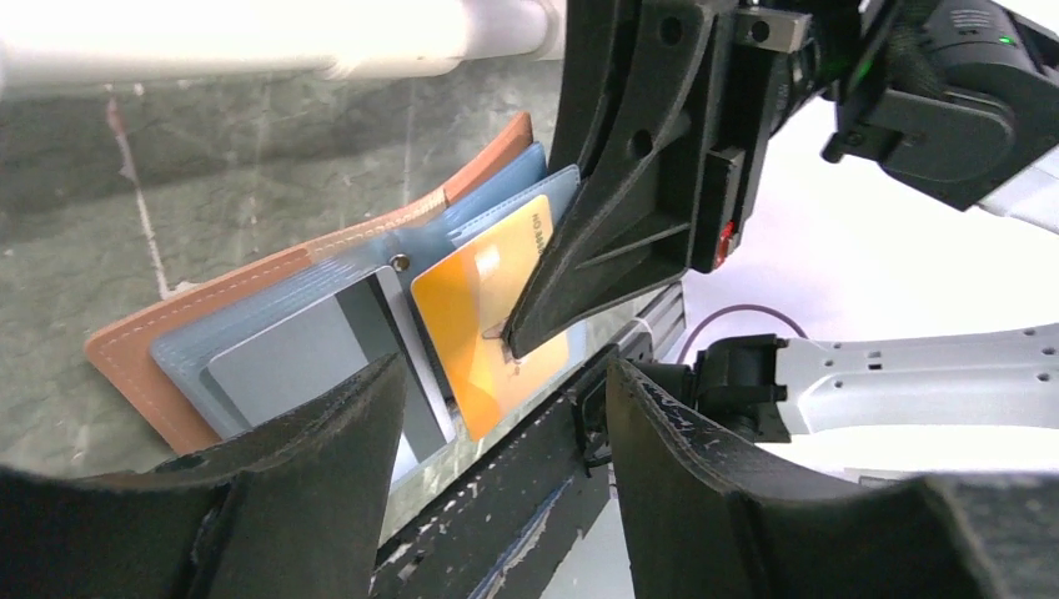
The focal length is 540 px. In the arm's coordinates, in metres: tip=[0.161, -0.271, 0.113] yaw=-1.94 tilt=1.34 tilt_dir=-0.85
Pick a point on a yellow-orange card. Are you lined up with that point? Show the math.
Yellow-orange card: at (468, 290)
Where the gripper would land, going straight down: (265, 367)
Gap right in the image ≈ 0.004 m
Gap up in the image ≈ 0.023 m
Image right, in the arm's axes = (cos(yaw), sin(yaw)) = (cos(-1.94), sin(-1.94)) = (-0.361, -0.933)
Image up, in the arm's axes = (-sin(yaw), cos(yaw)) = (0.933, -0.361)
Move = gap right * image right + gap up * image up = 0.004 * (-0.361, -0.933) + 0.023 * (0.933, -0.361) = (0.020, -0.012) m
New position = tip + move = (0.161, -0.271) + (0.020, -0.012) = (0.181, -0.283) m
Distance to move = sqrt(0.020^2 + (-0.012)^2) = 0.023 m
Lined up (within 0.02 m)? 0.023 >= 0.02, so no
